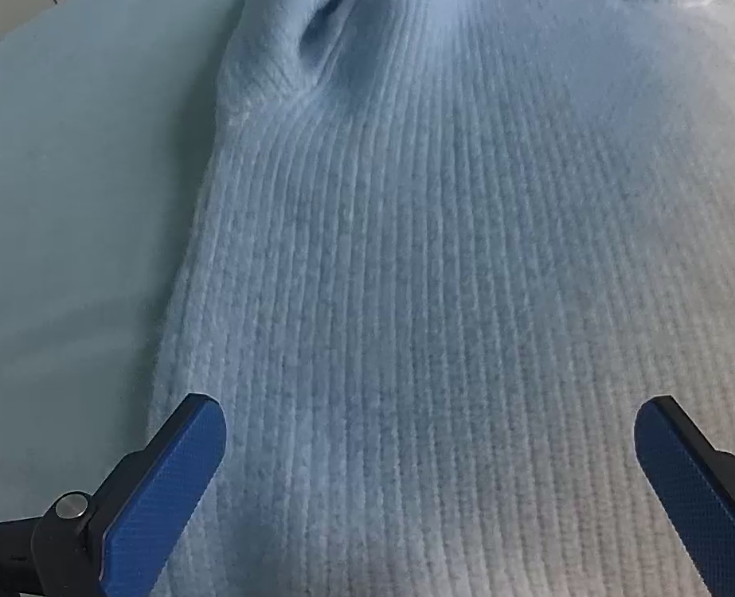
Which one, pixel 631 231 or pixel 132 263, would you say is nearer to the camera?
pixel 631 231

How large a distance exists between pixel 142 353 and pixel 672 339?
0.231 m

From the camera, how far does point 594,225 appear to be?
199 mm

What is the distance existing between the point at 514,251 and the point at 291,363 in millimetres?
102

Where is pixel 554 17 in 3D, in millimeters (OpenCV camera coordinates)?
(134, -208, 300)

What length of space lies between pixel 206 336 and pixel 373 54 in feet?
0.666

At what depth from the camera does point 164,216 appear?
261 mm

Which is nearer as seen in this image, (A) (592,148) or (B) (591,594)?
(B) (591,594)

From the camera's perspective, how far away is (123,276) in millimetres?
243

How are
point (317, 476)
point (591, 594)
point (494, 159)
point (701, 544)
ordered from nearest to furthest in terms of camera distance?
point (701, 544) → point (591, 594) → point (317, 476) → point (494, 159)

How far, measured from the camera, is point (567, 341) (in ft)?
0.573

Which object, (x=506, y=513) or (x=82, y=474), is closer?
(x=506, y=513)

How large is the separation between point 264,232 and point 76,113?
0.283 metres

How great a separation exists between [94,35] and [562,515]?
0.633m

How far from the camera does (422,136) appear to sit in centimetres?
24.7

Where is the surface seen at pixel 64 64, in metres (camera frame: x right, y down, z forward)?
(-0.359, -0.251, 0.436)

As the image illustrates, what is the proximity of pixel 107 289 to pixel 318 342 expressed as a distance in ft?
0.435

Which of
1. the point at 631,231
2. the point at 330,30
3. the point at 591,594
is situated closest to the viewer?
the point at 591,594

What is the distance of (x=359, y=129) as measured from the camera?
0.835 feet

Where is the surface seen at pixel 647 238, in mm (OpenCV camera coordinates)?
(123, -25, 191)

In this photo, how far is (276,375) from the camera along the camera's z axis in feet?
0.613

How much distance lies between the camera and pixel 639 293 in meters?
0.179

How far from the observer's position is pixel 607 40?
0.902 feet
